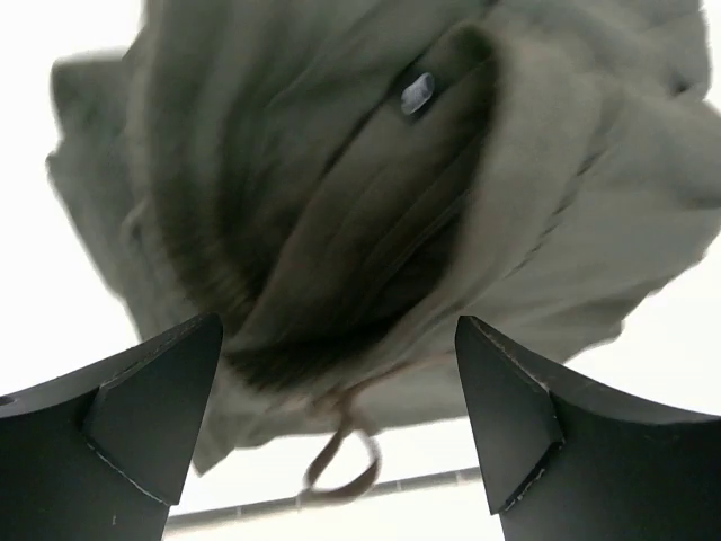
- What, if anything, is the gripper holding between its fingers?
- Nothing; the fingers are open.
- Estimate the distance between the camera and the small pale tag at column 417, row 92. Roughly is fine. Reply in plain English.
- 16 cm or so.
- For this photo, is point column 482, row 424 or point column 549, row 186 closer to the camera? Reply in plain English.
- Point column 482, row 424 is nearer.
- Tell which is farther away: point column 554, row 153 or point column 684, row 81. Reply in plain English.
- Point column 684, row 81 is the farther one.
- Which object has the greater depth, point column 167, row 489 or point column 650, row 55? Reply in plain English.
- Point column 650, row 55 is the farther one.
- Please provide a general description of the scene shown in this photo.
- A crumpled piece of dark grey-green fabric, apparently a garment with a cord hanging from it, lies on a bright white surface. Two dark gripper fingers extend into the view from the lower left and lower right. The fabric appears somewhat blurred, and a thin grey line runs across the surface near the bottom.
